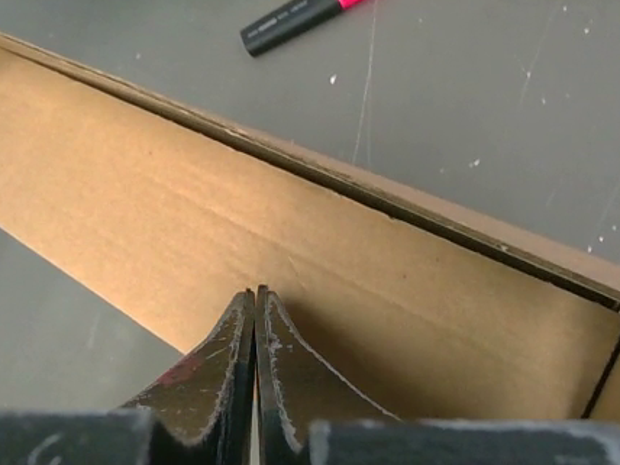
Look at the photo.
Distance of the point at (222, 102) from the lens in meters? 0.407
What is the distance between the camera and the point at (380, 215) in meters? 0.150
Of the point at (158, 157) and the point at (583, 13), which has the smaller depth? point at (158, 157)
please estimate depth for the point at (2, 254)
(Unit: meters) 0.418
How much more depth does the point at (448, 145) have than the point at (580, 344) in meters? 0.222
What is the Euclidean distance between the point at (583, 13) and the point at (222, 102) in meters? 0.239
